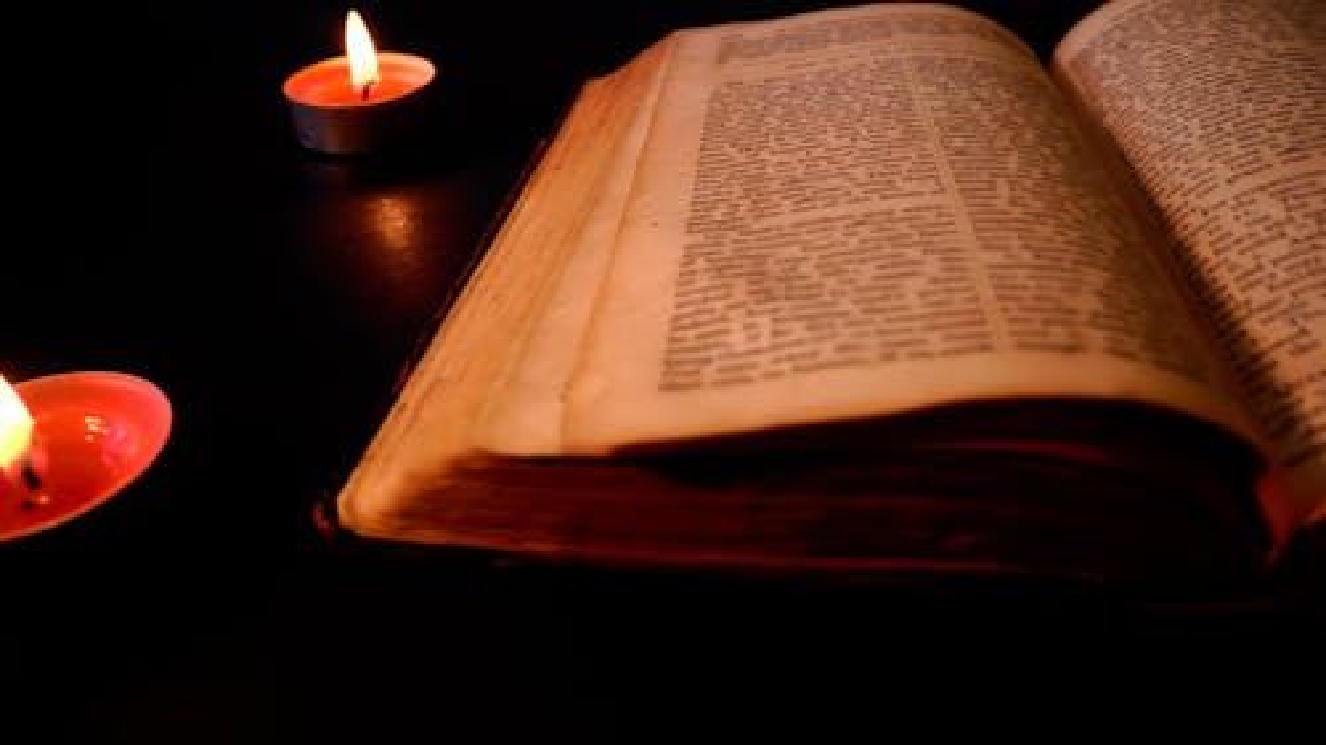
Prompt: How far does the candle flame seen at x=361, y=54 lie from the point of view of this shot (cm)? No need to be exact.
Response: Approx. 30 centimeters

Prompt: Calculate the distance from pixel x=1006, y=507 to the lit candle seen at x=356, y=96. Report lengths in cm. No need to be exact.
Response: Approx. 21 centimeters

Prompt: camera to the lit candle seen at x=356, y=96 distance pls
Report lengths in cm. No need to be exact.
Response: Approx. 32 centimeters

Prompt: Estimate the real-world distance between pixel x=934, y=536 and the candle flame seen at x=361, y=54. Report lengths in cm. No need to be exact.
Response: Approx. 20 centimeters

